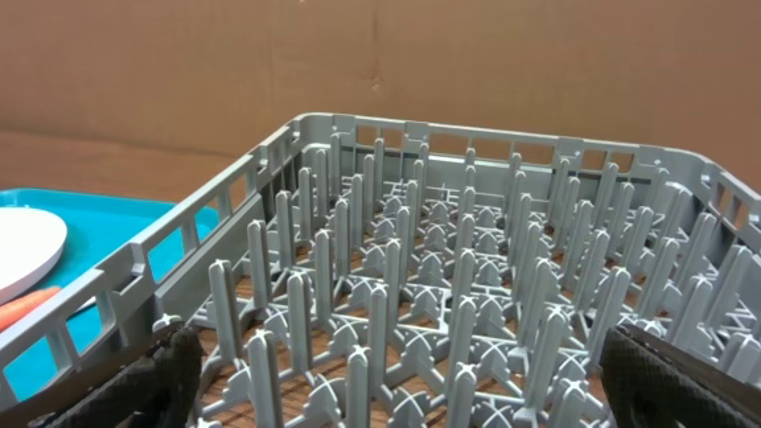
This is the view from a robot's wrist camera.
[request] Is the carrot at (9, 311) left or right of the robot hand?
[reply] Left
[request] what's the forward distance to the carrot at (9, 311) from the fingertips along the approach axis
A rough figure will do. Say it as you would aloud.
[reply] Eighteen centimetres
